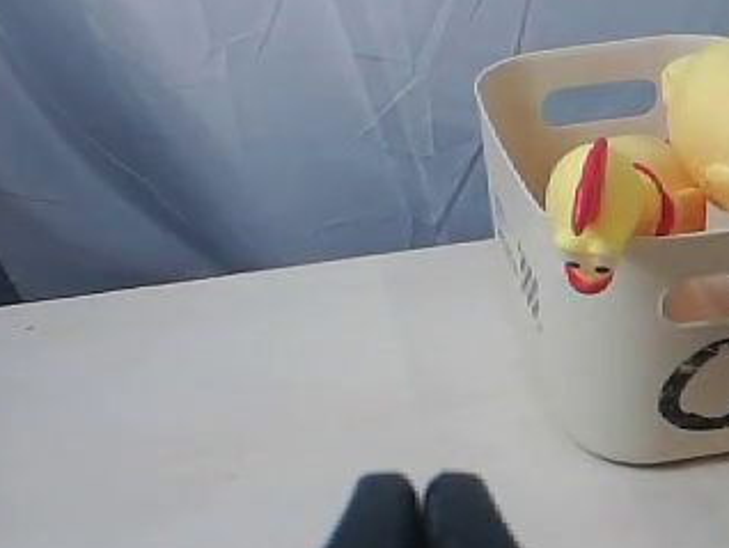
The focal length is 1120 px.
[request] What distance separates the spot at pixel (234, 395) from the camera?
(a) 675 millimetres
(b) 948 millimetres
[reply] a
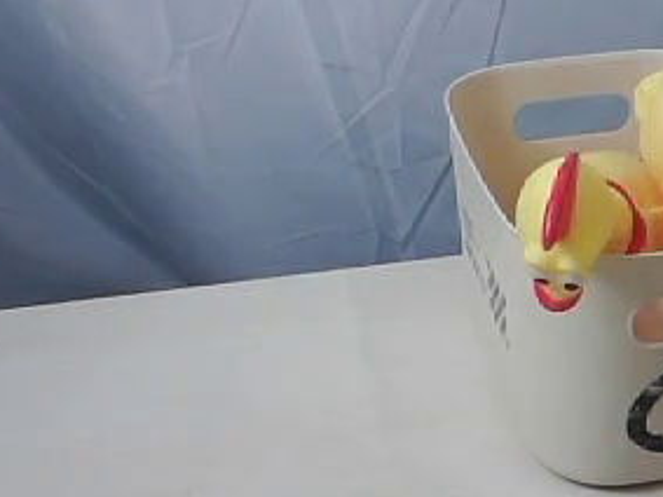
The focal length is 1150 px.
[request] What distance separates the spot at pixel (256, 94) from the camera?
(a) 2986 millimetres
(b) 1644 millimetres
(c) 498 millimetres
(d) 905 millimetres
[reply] d
